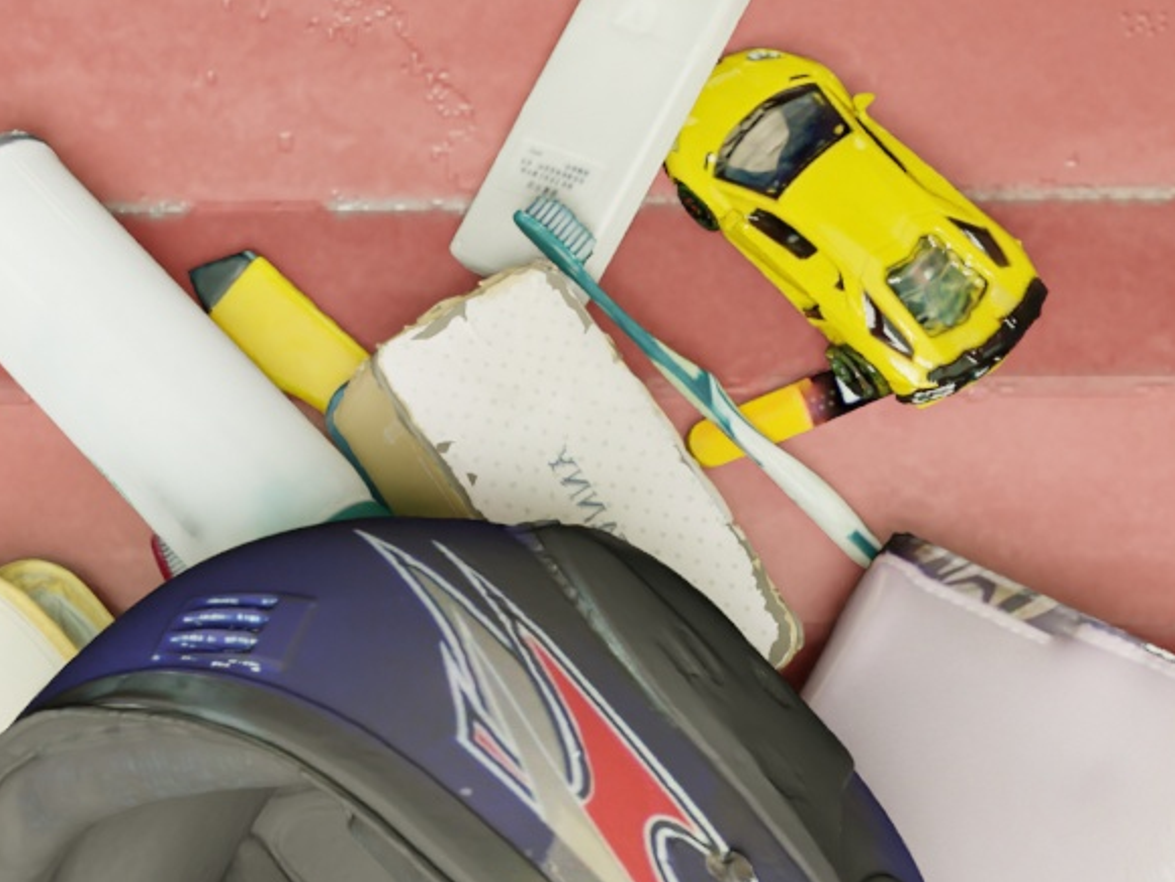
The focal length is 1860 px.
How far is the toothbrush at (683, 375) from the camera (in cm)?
65.1
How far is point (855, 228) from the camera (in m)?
0.63
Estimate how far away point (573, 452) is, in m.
0.61
